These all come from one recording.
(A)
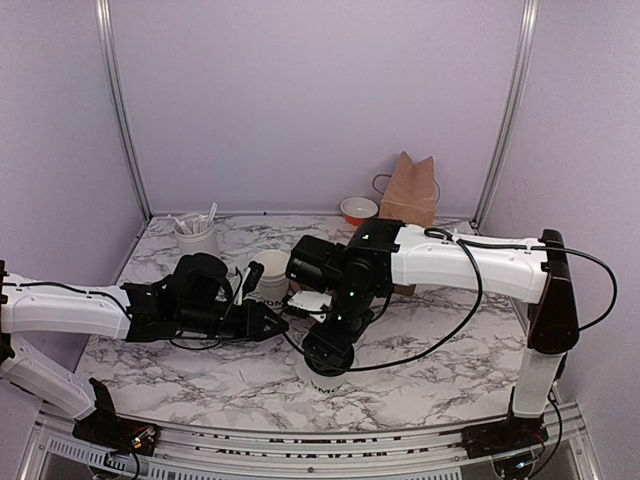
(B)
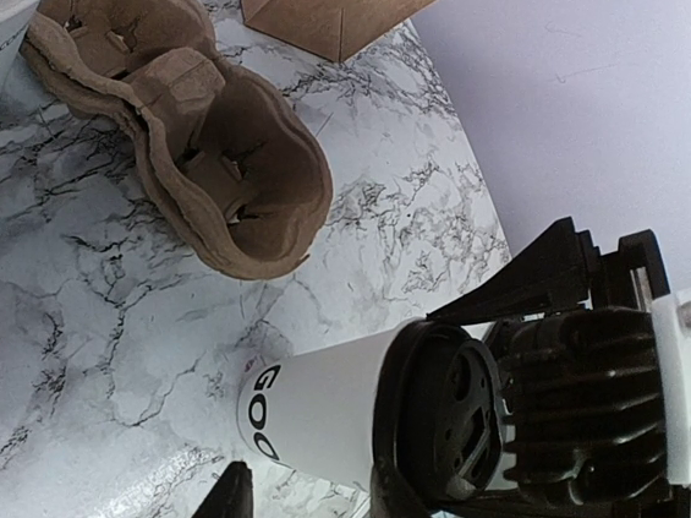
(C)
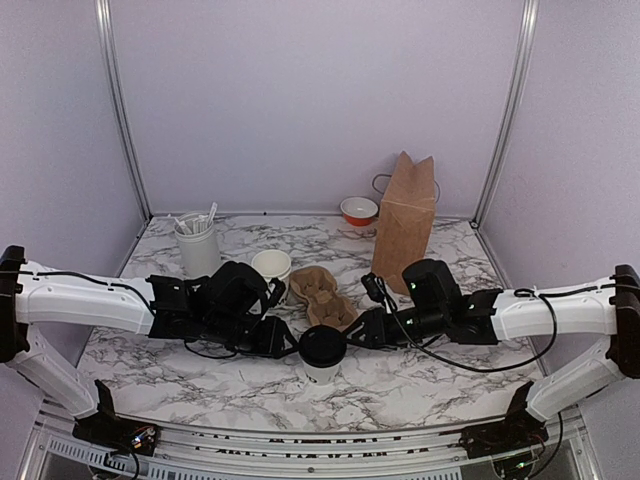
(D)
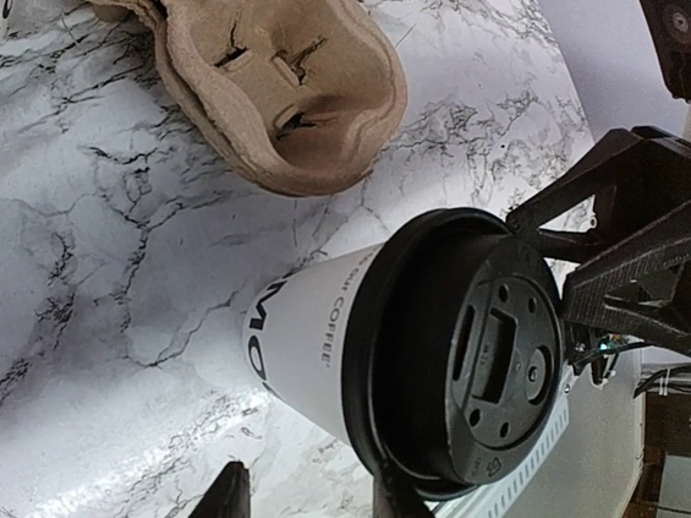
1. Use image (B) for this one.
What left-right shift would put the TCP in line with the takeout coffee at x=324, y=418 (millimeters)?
Right by 6 millimeters
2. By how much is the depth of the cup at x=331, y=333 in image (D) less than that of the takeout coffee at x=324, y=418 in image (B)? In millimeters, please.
52 millimeters
